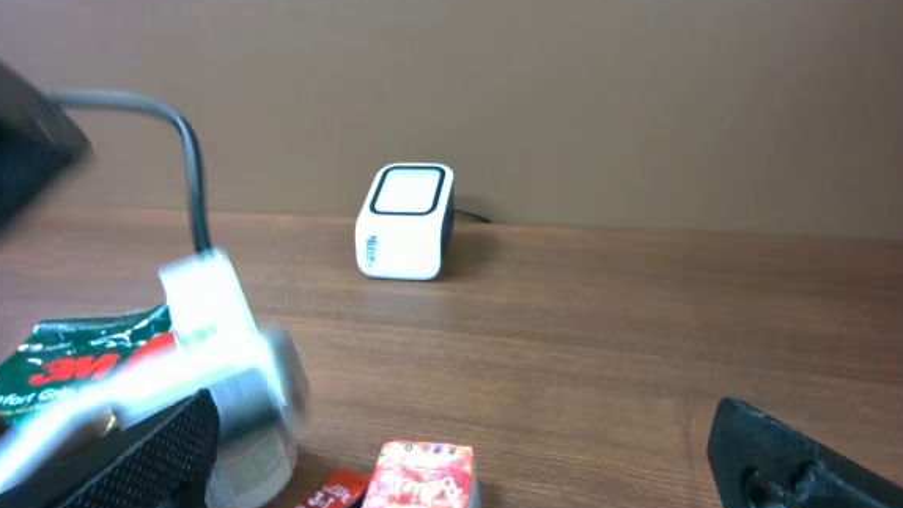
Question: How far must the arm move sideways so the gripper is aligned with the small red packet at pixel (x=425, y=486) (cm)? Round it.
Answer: left by 2 cm

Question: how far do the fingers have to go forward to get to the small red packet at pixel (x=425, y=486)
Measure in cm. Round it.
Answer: 12 cm

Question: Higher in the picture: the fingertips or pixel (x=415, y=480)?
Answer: the fingertips

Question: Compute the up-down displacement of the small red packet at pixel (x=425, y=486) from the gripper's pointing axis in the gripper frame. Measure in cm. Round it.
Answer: down by 16 cm

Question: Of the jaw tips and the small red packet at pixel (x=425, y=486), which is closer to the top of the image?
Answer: the jaw tips

